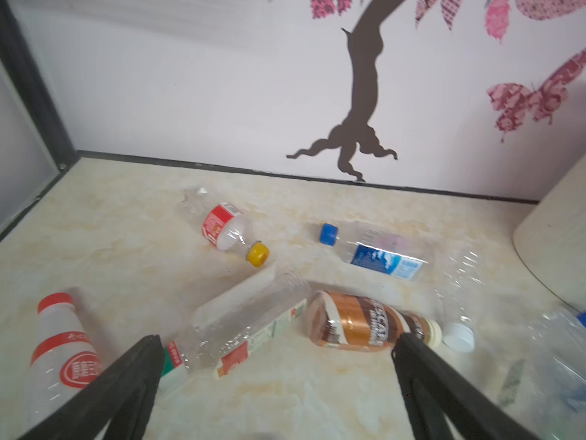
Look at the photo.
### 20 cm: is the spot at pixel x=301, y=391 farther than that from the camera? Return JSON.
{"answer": true}

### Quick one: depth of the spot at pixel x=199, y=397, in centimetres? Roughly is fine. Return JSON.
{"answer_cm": 25}

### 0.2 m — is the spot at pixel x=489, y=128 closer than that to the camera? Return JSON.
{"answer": false}

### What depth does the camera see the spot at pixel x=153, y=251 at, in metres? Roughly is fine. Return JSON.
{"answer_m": 0.34}

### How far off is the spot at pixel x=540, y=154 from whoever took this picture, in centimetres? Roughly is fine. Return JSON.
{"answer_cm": 62}

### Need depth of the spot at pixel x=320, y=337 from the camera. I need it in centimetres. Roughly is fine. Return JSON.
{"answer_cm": 27}

